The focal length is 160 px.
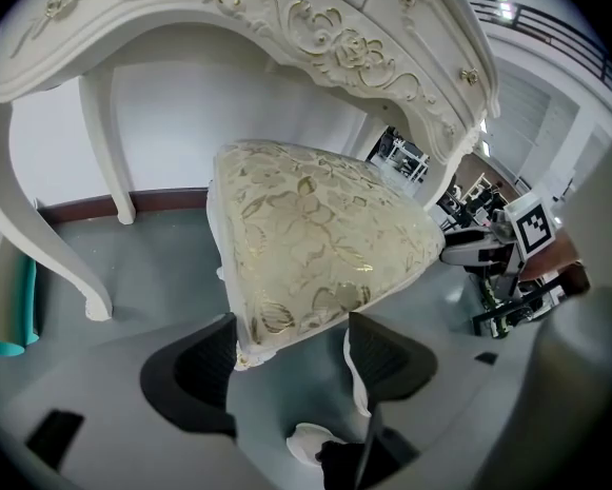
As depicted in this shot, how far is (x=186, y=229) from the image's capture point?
51.4cm

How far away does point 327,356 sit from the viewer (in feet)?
1.456

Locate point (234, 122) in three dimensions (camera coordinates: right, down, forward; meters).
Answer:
(-0.229, -0.402, 0.411)

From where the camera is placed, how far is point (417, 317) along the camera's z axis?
670mm

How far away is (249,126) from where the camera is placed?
0.443 metres

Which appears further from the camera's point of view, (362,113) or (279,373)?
(362,113)

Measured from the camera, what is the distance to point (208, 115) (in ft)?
1.165

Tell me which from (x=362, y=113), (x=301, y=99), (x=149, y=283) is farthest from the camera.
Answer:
(x=362, y=113)

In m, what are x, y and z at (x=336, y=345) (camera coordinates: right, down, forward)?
(0.103, 0.329, 0.476)

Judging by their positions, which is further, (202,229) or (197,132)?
(202,229)

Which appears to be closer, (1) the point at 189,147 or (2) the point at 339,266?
(2) the point at 339,266

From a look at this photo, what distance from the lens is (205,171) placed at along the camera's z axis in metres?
0.501

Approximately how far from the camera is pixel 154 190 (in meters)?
0.445

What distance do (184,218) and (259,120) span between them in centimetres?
47.1

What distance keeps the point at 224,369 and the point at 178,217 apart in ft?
2.241

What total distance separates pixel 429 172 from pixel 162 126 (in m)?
0.820

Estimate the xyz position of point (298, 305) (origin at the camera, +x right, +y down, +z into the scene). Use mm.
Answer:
(-4, 34, 87)

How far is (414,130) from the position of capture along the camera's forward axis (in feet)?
0.741

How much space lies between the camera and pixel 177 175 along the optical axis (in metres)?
0.456

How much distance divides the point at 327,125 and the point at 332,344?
800 millimetres

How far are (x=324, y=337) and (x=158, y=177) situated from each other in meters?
0.820

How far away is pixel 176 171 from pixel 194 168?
0.070 m

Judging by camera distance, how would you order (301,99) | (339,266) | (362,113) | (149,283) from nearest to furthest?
(339,266) → (149,283) → (301,99) → (362,113)
